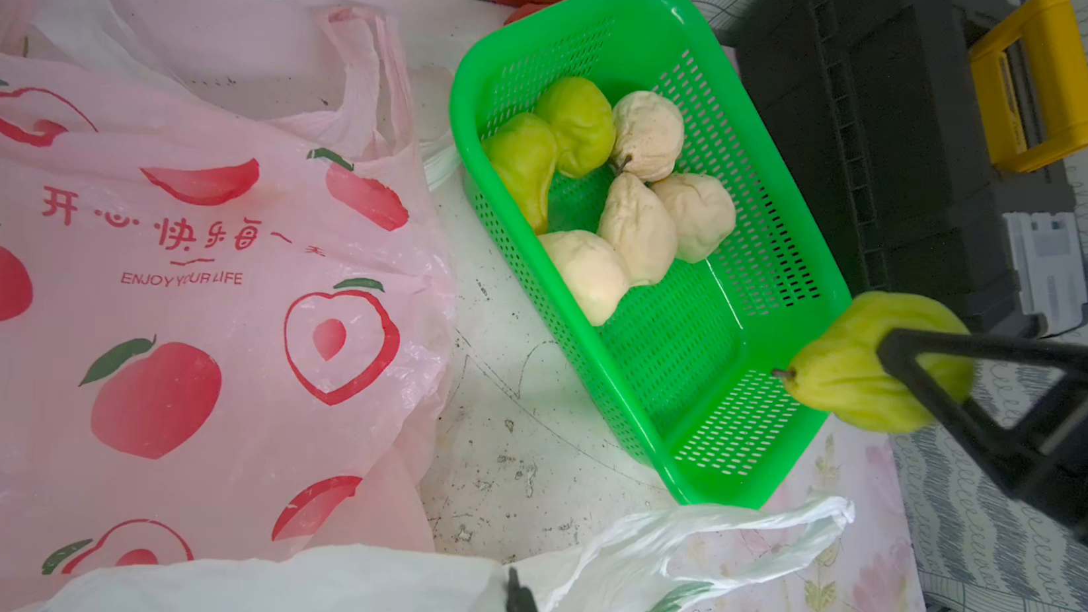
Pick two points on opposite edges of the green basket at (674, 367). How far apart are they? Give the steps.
Actual size ≈ 37.3 cm
Edges: (537, 13), (784, 477)
Size in pixels = √((784 - 537)² + (477 - 13)²) = 526 px
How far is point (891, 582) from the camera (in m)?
0.543
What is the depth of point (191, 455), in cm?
21.4
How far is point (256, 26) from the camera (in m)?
0.331
